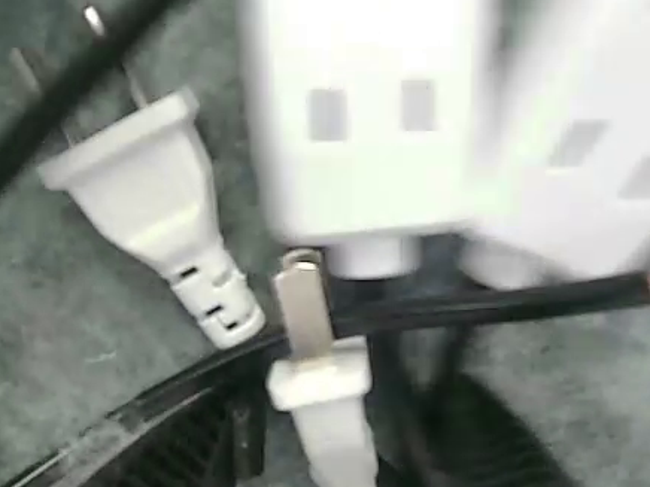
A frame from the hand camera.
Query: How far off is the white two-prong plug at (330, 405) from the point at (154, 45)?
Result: ~5.9 cm
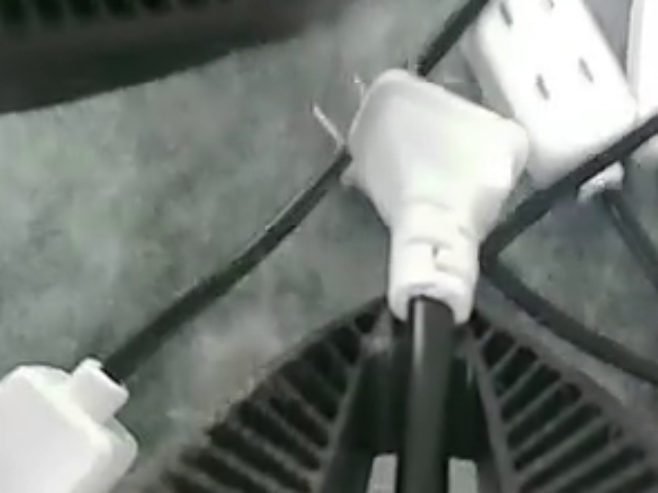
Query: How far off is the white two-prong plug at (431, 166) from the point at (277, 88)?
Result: ~12.4 cm
